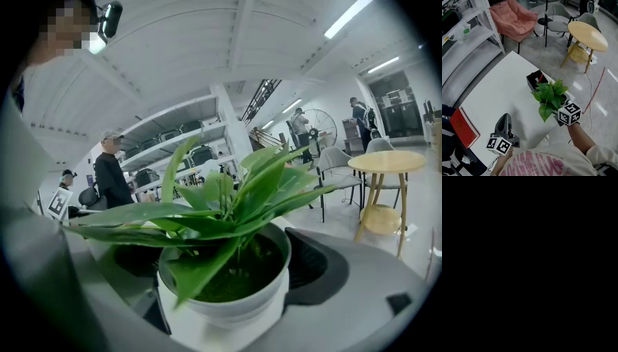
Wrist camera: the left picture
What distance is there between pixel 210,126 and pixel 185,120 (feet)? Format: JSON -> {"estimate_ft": 2.2}
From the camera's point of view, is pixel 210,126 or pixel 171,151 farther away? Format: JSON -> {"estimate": "pixel 171,151"}
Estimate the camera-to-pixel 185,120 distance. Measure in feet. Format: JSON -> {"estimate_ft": 5.1}
